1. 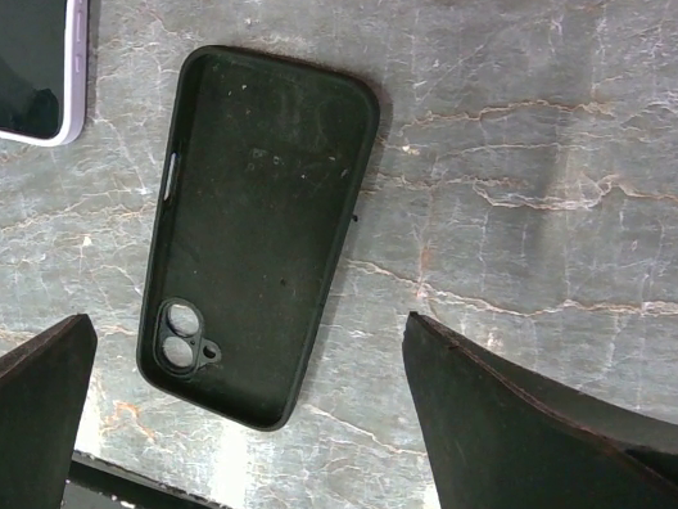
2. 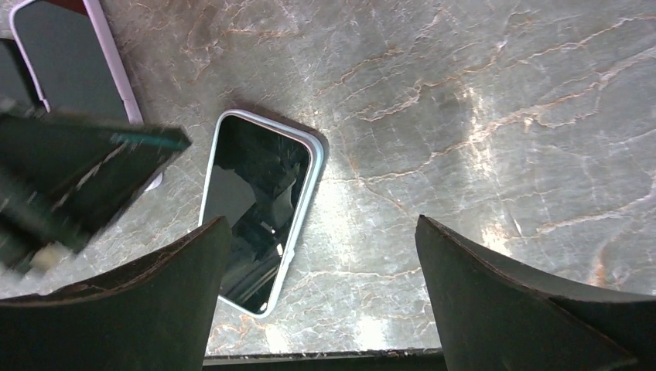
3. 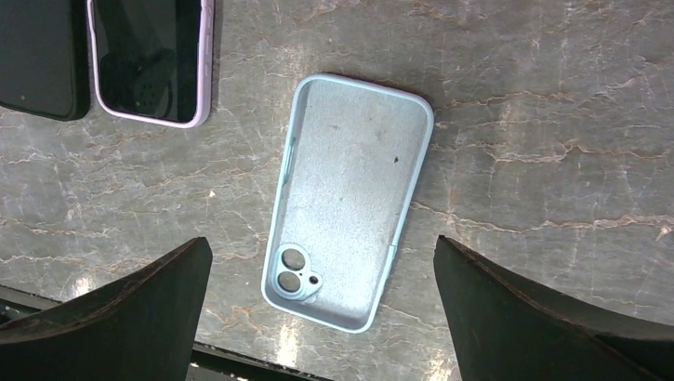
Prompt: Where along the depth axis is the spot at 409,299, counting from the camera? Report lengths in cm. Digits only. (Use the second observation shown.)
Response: 24.0

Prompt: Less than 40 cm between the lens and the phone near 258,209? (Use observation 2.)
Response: Yes

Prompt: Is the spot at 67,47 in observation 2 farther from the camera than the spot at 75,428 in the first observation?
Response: Yes

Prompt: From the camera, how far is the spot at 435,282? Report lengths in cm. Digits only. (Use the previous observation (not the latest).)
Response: 12.4

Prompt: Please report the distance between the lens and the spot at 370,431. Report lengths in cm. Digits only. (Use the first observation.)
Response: 24.1

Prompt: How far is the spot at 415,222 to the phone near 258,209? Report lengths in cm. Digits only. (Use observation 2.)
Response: 11.1

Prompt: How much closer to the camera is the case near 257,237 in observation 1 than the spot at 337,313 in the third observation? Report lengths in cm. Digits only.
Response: 4.3

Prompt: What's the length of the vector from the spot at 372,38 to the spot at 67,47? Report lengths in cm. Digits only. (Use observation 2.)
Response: 21.9

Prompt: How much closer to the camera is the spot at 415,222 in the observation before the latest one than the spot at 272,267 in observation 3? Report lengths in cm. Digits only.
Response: 4.3

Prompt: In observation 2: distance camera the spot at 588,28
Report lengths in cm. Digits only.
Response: 16.8

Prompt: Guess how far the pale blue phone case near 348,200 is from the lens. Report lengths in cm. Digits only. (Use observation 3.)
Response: 24.0

